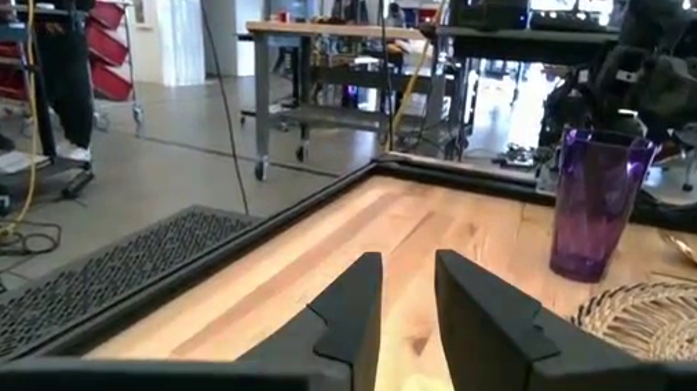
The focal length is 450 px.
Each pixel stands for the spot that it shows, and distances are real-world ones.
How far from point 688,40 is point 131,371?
638mm

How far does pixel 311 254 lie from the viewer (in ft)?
1.712

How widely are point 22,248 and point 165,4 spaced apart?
4520 mm

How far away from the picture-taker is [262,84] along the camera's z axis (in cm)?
311.7

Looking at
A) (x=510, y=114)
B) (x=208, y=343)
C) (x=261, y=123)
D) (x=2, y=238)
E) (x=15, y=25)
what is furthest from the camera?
(x=510, y=114)

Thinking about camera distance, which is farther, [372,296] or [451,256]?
[451,256]

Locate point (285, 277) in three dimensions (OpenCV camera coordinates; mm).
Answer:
(-64, 85, 469)

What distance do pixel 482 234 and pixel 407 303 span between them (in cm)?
21.1

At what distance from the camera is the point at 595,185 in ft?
1.443

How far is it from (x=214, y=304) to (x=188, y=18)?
6323mm

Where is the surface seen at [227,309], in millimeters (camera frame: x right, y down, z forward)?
(-109, 103, 412)

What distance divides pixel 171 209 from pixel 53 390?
2716 millimetres

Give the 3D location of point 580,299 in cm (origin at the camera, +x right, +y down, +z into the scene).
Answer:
(24.1, 10.8, 44.9)

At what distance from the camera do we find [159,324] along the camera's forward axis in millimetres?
386

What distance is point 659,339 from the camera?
38.2cm

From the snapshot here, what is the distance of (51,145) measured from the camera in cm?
285.2

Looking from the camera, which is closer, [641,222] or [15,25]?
[641,222]

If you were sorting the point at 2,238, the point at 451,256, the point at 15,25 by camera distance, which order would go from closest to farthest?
the point at 451,256, the point at 2,238, the point at 15,25

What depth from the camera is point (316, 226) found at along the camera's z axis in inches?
23.43

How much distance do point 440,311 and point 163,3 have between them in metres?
6.443

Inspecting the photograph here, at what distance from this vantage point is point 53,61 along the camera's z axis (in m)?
2.652

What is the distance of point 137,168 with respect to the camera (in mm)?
3225
